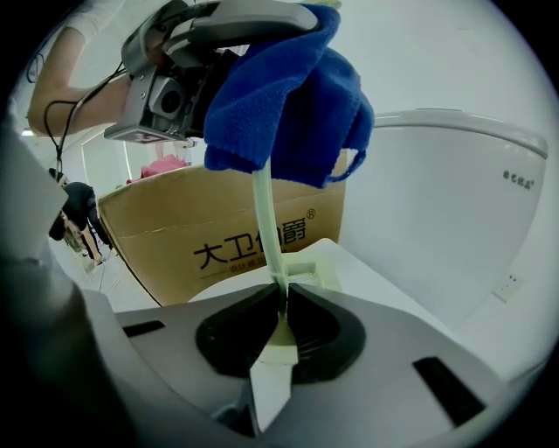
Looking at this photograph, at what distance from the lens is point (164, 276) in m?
0.295

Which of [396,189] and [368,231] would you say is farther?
[368,231]

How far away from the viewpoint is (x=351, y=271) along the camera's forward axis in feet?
0.756

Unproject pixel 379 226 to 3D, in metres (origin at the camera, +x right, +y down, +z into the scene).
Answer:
(0.194, 0.011, 0.225)

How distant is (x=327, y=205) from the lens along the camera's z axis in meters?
0.431

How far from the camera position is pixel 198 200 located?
0.276 meters

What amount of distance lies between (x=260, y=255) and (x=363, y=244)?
29.9cm

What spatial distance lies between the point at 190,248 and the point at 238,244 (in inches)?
5.25

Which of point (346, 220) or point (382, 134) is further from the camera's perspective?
point (346, 220)

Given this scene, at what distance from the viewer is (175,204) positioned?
0.831 ft

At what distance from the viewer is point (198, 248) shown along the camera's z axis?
1.048 feet

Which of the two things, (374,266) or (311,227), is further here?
(311,227)

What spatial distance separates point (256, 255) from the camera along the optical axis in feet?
1.336

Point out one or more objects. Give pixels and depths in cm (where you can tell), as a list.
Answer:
- pale-green toilet brush (264, 209)
- cardboard box (175, 232): 27.6 cm

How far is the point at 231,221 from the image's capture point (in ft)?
1.091

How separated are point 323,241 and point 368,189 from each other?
161mm

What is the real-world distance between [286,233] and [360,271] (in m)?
0.240

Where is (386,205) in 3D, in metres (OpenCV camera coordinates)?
(0.192, -0.029, 0.202)
